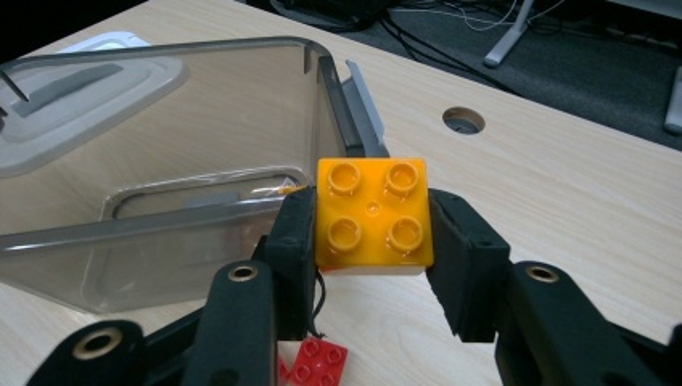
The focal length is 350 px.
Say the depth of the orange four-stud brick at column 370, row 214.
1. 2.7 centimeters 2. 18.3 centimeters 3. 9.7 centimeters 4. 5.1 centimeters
3.

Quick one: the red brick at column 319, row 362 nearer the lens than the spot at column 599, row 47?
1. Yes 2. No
1.

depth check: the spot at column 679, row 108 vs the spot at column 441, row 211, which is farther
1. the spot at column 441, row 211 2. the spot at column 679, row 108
2.

